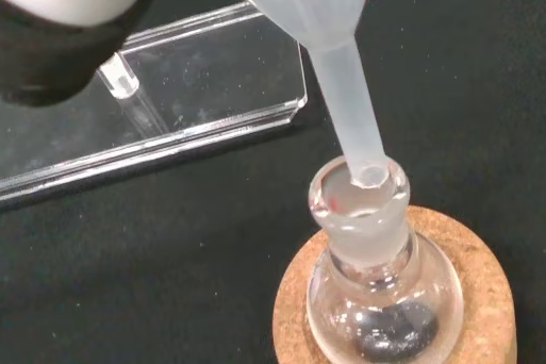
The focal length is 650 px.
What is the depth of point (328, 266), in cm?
19.6
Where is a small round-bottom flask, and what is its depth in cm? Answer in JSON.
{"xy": [384, 290], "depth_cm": 18.8}
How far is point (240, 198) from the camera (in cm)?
29.5
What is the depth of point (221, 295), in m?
0.265
